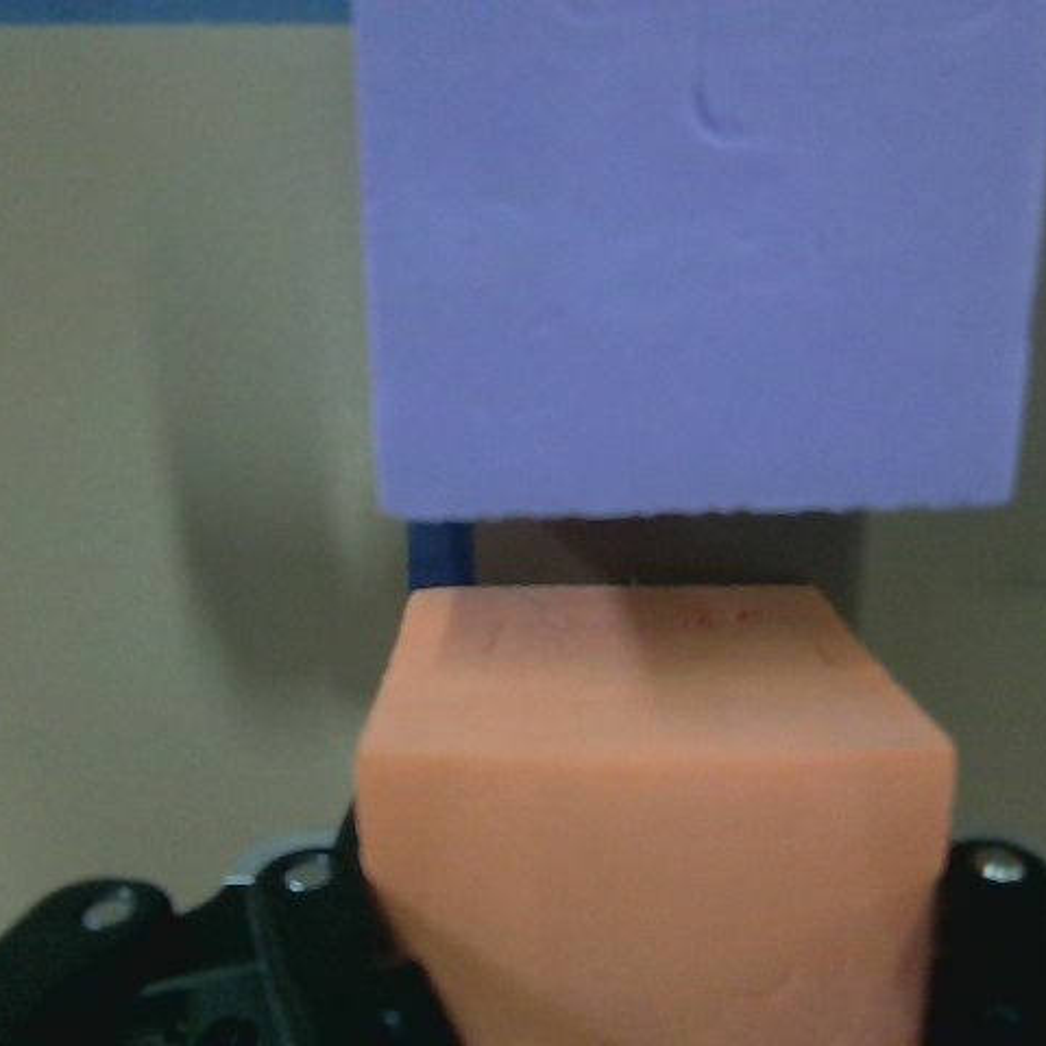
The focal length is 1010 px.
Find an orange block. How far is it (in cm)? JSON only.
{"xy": [657, 807], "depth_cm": 10.5}
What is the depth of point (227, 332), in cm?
14.8
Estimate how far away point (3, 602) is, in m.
0.16
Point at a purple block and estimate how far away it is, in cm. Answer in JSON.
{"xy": [709, 249], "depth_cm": 8.9}
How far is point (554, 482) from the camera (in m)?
0.09
